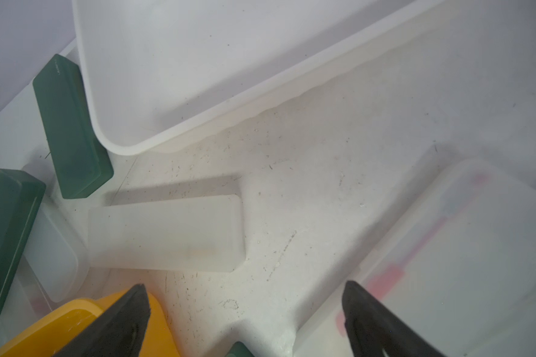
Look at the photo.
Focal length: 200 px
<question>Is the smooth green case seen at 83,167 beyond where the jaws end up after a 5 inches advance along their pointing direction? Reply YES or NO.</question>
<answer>YES</answer>
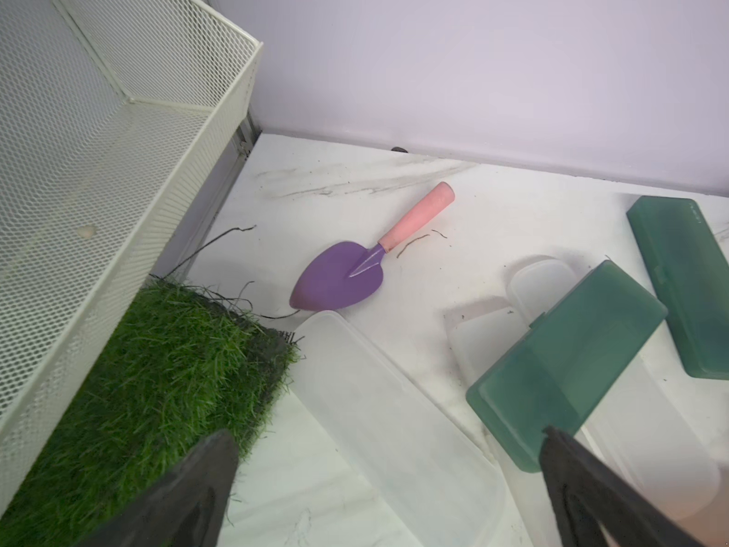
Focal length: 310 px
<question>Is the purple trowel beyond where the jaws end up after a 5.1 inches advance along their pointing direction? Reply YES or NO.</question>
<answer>YES</answer>
